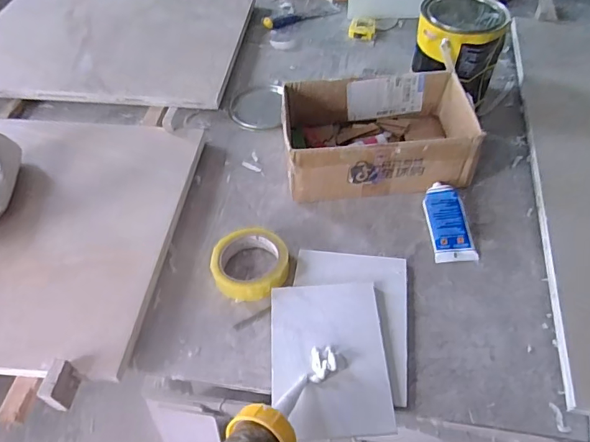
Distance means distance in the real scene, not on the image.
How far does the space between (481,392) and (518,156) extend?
412mm

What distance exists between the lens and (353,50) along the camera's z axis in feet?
3.18

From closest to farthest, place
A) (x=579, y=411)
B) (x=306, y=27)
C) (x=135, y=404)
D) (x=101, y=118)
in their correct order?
(x=579, y=411) → (x=101, y=118) → (x=306, y=27) → (x=135, y=404)

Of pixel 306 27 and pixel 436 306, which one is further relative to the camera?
pixel 306 27

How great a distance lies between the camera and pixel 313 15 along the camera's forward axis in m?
1.08

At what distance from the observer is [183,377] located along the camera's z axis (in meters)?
0.56

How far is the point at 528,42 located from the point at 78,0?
982mm

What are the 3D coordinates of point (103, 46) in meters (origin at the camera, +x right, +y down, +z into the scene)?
(-0.388, -0.356, 0.957)

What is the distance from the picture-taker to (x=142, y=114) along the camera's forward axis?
0.86 m

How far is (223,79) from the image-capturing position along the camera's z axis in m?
0.89

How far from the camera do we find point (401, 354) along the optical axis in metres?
0.55

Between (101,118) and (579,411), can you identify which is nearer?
(579,411)

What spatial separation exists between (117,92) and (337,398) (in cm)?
67.1

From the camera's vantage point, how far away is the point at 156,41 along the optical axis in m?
0.96

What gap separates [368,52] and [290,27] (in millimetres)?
194

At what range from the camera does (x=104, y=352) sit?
545 millimetres

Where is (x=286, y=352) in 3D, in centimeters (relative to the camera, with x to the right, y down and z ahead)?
(-1.0, 15.6, 54.9)

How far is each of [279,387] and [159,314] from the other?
19.2 centimetres

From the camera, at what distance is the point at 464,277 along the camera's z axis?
62.4 cm

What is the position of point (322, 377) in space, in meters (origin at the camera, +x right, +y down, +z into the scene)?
(0.032, 0.179, 0.527)

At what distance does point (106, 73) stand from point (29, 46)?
19.7 centimetres

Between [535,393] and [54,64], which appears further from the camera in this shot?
[54,64]

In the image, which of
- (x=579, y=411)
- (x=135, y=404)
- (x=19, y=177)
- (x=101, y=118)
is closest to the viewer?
(x=579, y=411)
